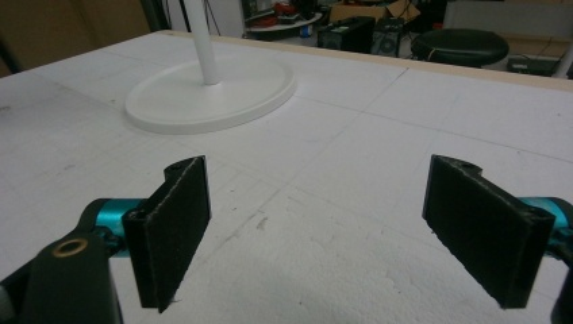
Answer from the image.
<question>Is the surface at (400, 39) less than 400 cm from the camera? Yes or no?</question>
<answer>yes</answer>
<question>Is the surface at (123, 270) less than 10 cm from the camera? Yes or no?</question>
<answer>no</answer>
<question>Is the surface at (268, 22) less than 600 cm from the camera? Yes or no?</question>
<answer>yes</answer>
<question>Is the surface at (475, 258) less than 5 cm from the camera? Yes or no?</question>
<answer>no</answer>
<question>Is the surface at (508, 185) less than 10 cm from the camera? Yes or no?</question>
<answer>no</answer>
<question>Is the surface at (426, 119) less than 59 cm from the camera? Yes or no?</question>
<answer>yes</answer>
